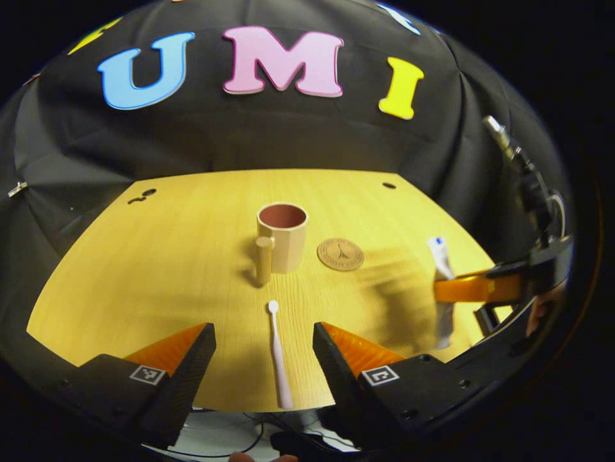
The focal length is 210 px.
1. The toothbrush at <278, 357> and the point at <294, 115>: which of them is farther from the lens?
the point at <294, 115>
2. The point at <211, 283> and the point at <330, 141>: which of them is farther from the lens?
the point at <330, 141>
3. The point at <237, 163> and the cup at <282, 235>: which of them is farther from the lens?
the point at <237, 163>
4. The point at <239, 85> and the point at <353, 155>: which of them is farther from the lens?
the point at <353, 155>
